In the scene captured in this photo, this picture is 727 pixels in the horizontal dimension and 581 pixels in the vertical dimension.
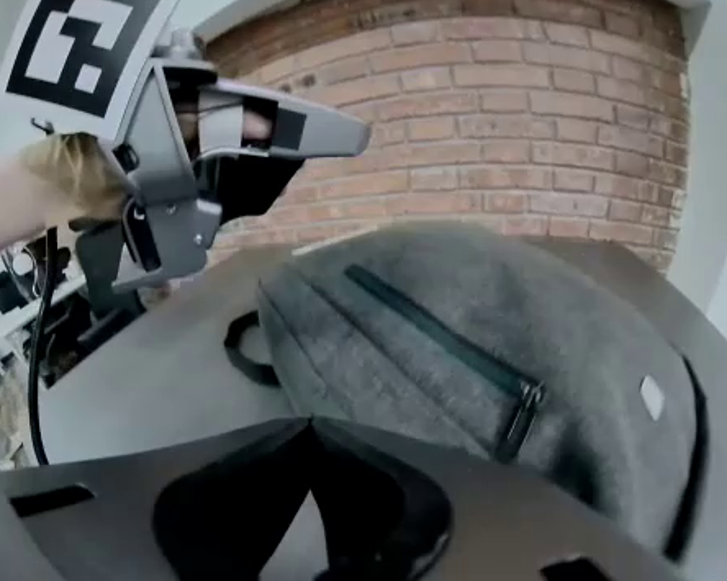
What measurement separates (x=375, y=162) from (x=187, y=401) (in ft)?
2.12

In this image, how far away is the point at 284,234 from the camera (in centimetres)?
75.9

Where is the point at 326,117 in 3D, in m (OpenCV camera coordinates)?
(-0.015, -0.089, 0.111)

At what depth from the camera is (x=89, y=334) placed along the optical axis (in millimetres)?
530

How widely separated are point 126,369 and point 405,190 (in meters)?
0.72

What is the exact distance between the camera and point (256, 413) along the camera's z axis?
0.786ft

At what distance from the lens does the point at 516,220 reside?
599mm

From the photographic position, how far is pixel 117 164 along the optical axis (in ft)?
0.20

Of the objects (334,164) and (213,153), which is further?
(334,164)

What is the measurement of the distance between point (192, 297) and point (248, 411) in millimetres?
401

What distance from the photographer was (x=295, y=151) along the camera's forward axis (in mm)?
114

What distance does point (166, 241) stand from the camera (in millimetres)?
102

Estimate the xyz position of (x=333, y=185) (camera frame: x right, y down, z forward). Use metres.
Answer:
(-0.077, -0.292, 0.655)

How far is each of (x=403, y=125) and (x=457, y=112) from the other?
0.429 ft

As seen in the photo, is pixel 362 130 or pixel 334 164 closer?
pixel 362 130

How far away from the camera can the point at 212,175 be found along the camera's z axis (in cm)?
11.1

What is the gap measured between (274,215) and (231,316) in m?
0.43

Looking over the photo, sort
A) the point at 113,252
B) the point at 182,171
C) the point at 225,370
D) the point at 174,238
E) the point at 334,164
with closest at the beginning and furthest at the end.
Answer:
the point at 182,171, the point at 174,238, the point at 225,370, the point at 334,164, the point at 113,252

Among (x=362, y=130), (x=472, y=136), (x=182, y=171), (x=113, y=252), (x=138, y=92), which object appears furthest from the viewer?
(x=113, y=252)

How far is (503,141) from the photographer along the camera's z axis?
1.700 feet

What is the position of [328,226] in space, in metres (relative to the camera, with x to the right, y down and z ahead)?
(-0.101, -0.190, 0.717)

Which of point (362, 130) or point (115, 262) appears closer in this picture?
point (362, 130)

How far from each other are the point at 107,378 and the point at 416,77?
2.891 feet
